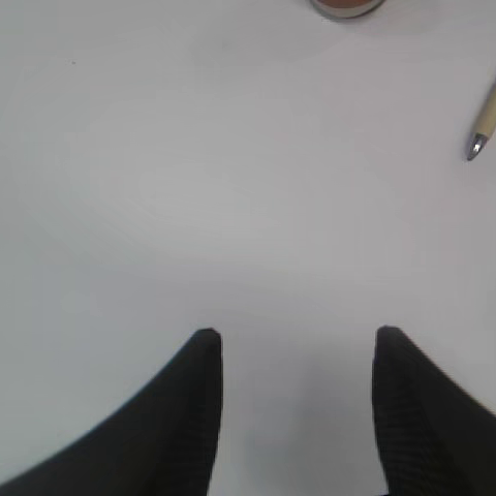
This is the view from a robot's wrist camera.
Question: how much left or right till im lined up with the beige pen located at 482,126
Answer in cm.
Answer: right 11.4 cm

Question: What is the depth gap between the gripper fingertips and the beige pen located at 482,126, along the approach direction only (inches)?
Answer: approximately 8.4 in

